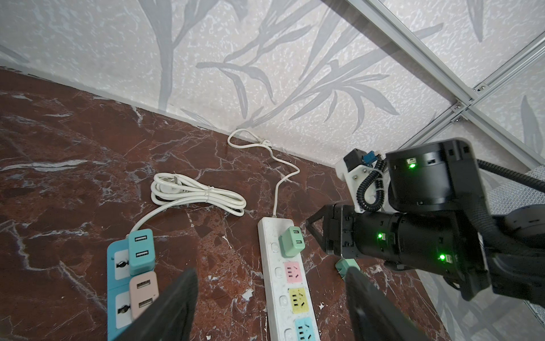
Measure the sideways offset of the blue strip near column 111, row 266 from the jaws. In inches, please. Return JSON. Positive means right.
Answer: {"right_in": -8.0}
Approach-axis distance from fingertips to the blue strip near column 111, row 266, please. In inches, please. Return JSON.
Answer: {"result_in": 4.3}
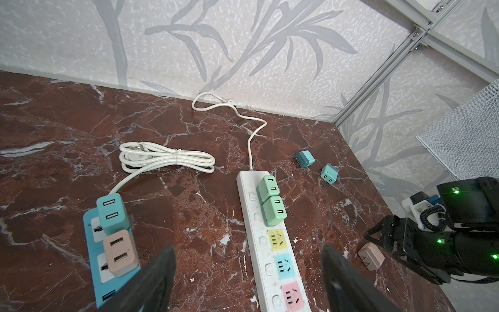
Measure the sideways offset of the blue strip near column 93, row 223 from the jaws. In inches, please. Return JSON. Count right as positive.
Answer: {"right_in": -8.5}
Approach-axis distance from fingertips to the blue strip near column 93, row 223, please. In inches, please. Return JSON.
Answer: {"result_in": 4.8}
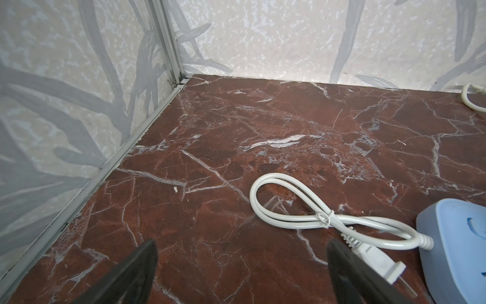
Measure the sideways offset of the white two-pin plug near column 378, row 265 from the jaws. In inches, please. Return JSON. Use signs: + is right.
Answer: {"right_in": 4.5}
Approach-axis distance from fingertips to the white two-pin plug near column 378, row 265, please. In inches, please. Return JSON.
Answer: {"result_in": 0.9}
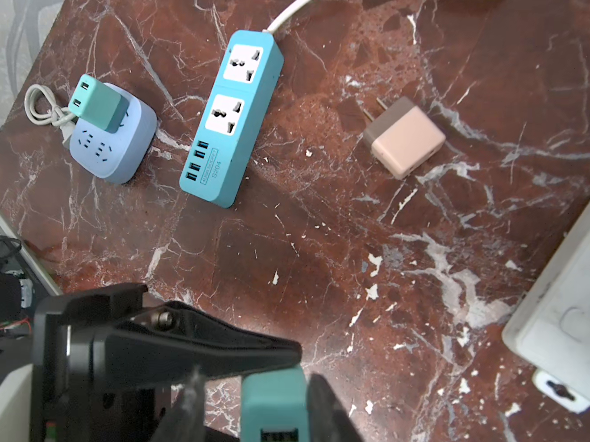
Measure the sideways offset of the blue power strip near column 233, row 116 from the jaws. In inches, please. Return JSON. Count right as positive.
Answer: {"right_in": -0.6}
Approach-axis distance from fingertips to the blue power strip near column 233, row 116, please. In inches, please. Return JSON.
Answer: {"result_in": 9.3}
